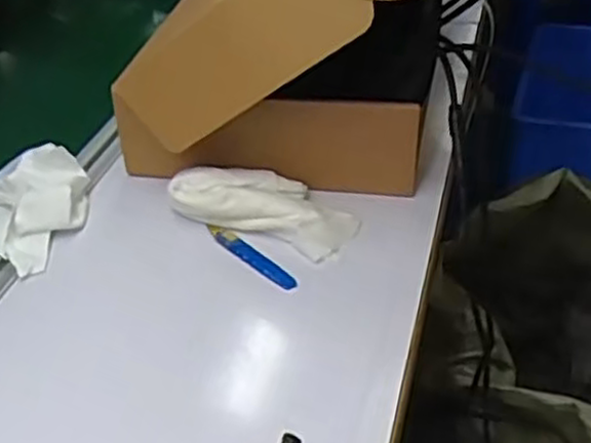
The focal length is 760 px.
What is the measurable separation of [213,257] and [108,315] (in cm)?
9.0

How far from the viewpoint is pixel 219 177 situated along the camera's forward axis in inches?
23.80

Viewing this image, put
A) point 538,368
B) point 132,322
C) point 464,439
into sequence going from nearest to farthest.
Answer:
point 132,322, point 464,439, point 538,368

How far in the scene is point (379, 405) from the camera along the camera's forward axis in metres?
0.56

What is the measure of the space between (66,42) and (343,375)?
28.48 inches

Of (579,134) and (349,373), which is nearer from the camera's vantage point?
(349,373)

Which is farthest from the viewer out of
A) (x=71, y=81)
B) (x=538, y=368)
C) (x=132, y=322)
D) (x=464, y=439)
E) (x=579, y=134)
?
(x=579, y=134)

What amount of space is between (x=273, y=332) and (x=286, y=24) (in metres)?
0.23

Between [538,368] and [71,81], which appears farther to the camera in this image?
[71,81]

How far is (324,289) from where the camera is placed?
1.831ft

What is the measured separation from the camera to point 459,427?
0.78 meters

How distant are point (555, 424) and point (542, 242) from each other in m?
0.31

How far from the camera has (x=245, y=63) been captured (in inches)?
23.23

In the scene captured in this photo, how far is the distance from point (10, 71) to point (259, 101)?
59.6cm

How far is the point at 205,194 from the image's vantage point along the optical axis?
597mm

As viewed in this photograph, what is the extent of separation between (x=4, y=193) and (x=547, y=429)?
1.783 ft

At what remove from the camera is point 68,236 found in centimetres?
60.1

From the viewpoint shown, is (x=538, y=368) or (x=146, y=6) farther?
(x=146, y=6)

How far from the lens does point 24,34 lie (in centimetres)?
103.2

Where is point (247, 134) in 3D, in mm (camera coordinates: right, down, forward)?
(-38, -68, 599)

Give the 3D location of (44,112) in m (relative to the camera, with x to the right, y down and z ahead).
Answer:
(-0.363, -0.158, 1.084)

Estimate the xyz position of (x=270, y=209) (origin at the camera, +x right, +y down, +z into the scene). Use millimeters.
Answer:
(-20, -9, 589)

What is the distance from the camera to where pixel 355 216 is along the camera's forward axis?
0.60m
